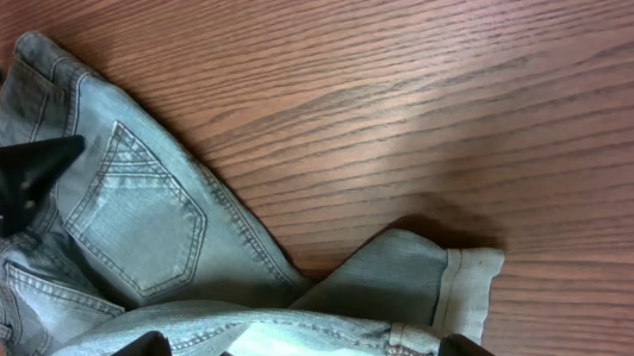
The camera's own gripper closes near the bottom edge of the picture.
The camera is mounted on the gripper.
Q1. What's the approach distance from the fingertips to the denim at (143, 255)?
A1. Along the tool axis, the denim at (143, 255) sits beyond the tool tip by 0.233 m.

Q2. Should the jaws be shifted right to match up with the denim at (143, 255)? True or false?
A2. False.

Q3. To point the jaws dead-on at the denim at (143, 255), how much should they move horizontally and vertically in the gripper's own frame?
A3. To center the denim at (143, 255) on the tool axis, the gripper moves 0.148 m left and 0.111 m down.

